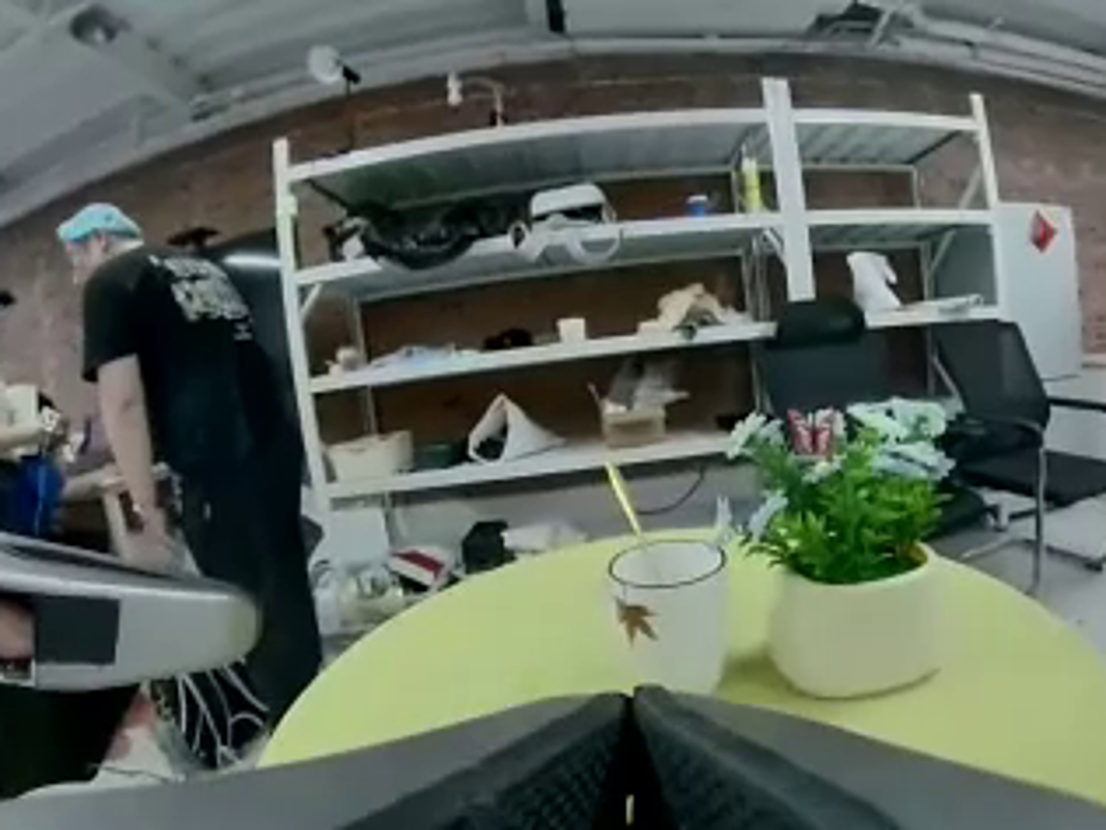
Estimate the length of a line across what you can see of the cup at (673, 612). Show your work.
Real size ≈ 8.0 cm
Edges: (614, 612), (729, 612)
Apparent size = 729 - 614 = 115 px
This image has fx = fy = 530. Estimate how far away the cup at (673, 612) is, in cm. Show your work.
Depth = focal length × real size / apparent size = 530 × 8.0 / 115 = 36.9 cm
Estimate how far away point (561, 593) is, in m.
0.556
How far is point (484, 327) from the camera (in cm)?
268.6
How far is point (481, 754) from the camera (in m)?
0.084
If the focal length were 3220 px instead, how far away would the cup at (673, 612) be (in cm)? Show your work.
Depth = focal length × real size / apparent size = 3220 × 8.0 / 115 = 224.0 cm
